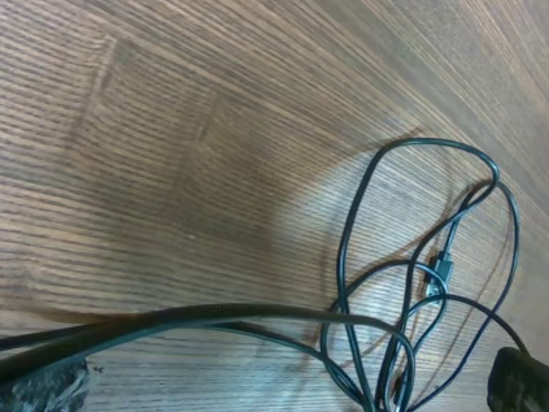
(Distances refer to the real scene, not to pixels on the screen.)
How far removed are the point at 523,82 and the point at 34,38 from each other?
0.933 feet

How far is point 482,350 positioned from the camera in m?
0.339

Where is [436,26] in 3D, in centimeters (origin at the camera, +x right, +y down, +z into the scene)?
(8.3, -9.1, 21.1)

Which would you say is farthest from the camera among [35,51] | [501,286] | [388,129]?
[501,286]

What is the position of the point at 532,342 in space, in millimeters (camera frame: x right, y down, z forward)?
(264, 139, 411)

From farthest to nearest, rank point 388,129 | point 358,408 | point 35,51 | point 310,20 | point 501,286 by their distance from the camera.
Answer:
point 501,286, point 358,408, point 388,129, point 310,20, point 35,51

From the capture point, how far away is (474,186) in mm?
271

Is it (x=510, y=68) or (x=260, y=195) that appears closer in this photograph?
(x=260, y=195)

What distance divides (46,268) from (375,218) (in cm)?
15.1

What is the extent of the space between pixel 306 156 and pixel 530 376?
0.401 feet

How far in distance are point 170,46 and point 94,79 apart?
27mm

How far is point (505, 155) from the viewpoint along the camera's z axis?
285 millimetres

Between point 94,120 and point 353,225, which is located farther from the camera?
point 353,225

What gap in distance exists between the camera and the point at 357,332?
23.2 centimetres

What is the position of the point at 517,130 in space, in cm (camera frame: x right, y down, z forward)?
(17.1, -5.3, 28.7)

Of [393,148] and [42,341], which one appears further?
[393,148]

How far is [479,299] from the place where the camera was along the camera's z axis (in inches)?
12.33

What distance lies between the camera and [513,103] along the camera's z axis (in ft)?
0.900

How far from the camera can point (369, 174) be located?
0.670ft

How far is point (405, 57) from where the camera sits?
203 mm

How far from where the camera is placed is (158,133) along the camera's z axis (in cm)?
14.2

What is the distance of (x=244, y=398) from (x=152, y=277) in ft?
0.263

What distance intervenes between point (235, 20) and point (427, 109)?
0.122 meters
